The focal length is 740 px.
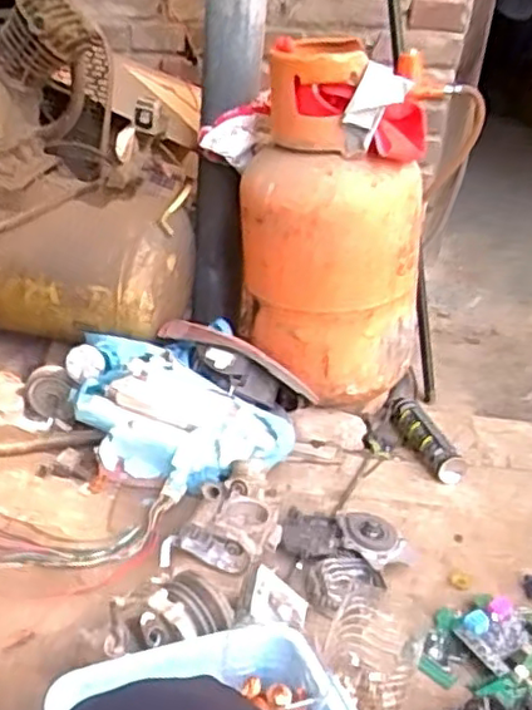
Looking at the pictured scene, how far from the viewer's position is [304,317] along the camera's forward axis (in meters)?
1.250

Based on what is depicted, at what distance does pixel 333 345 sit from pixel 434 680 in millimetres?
556

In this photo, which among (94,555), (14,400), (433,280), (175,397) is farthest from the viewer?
(433,280)

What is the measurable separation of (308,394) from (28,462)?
0.465 meters

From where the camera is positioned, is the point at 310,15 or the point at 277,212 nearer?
the point at 277,212

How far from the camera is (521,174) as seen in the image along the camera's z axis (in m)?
2.270

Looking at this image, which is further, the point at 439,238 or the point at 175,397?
the point at 439,238

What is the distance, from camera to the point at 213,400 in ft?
3.870

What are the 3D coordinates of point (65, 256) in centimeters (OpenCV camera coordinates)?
(-33.6, -16.4, 122.6)

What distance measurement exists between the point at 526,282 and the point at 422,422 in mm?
575

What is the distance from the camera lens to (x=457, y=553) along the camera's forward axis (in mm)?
1093

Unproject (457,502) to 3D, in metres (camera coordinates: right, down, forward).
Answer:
(0.301, 0.235, 1.195)

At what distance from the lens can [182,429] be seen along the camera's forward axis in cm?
114.9

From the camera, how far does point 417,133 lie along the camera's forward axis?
1.156 meters

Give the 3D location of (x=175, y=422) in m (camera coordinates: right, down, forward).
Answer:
(-0.143, 0.106, 1.152)

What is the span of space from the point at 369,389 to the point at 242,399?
0.242 metres

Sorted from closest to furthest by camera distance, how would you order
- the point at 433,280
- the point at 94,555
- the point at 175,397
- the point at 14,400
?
the point at 94,555 → the point at 175,397 → the point at 14,400 → the point at 433,280

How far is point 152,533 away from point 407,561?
14.31 inches

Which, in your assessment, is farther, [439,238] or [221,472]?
[439,238]

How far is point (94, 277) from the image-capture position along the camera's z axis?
122.5cm

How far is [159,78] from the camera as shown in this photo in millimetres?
1540

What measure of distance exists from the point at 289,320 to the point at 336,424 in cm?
20.5

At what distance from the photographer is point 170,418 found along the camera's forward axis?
1154mm
